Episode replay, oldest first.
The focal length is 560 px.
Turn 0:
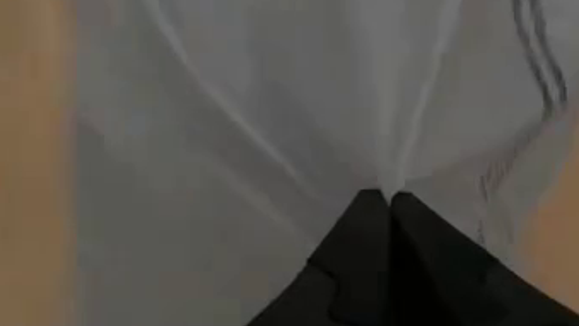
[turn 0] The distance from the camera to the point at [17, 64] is thirty centimetres.
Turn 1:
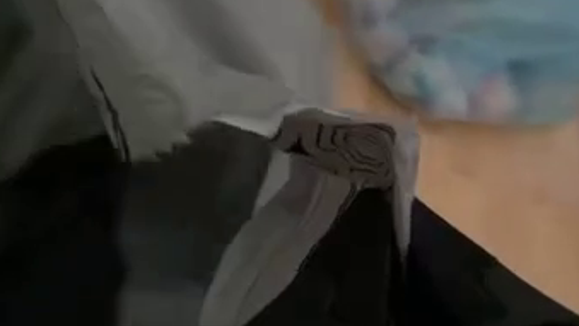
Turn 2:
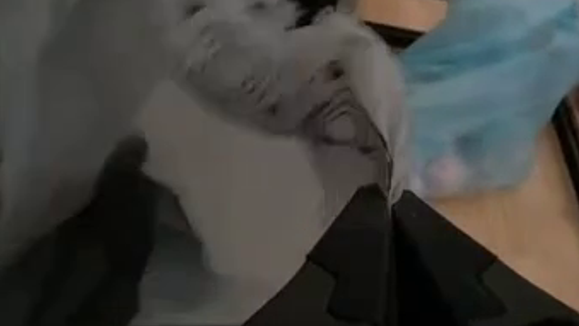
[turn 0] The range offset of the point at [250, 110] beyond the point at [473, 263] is twenty-one centimetres.
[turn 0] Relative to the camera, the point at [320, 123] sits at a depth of twenty-eight centimetres.
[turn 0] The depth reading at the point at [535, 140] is twenty-eight centimetres.
